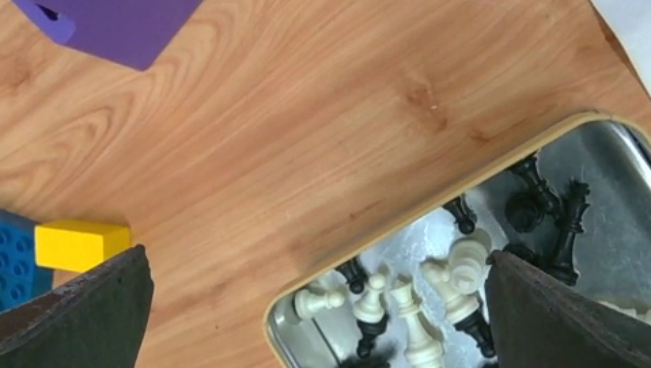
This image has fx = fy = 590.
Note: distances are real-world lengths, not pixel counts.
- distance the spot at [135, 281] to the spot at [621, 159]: 21.7 centimeters.
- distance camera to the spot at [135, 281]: 13.6 centimeters.
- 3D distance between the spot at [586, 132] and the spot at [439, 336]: 11.9 centimeters.
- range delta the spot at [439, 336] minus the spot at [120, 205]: -6.5 centimeters.
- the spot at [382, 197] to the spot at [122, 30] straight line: 15.6 centimeters.
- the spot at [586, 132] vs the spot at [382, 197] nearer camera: The spot at [586, 132].
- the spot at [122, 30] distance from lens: 29.6 centimeters.
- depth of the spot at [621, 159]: 26.0 centimeters.
